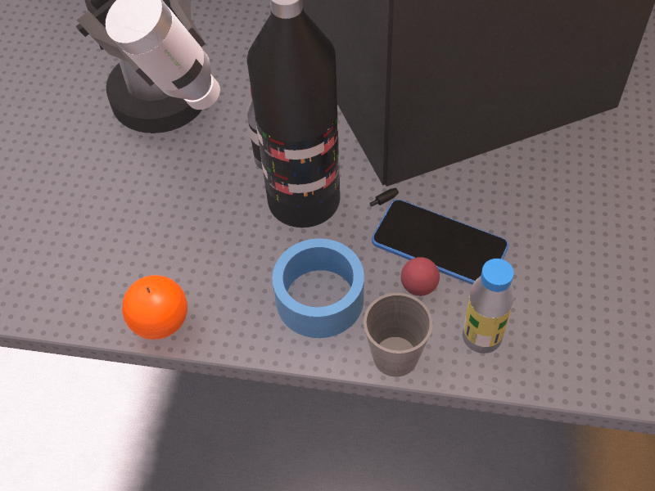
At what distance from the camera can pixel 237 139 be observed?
1.118 meters

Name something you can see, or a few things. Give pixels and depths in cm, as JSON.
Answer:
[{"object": "ball", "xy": [420, 277], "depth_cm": 95.0}, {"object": "phone", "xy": [437, 240], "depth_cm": 101.3}, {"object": "plug", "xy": [385, 196], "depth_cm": 104.6}]

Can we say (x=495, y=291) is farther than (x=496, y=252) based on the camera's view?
No

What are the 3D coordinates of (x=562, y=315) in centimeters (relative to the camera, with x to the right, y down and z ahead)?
(25.8, 7.7, 96.3)

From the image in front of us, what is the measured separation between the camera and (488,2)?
88.2 cm

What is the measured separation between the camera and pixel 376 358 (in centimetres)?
90.6

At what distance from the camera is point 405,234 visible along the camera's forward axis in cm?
101.9

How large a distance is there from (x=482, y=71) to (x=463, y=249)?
7.87 inches

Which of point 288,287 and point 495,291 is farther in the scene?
point 288,287

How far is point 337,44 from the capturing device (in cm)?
105.0

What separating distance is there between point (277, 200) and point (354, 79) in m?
0.169

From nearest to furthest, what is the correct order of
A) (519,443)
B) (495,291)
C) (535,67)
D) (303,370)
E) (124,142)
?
(495,291) → (303,370) → (535,67) → (124,142) → (519,443)

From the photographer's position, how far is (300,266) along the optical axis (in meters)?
0.985

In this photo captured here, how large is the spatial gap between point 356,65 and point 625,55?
0.325 metres

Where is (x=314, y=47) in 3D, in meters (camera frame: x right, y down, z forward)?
(-0.012, -0.188, 0.838)

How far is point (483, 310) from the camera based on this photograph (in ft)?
2.852

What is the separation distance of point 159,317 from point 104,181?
0.252 m

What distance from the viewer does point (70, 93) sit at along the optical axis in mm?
1172
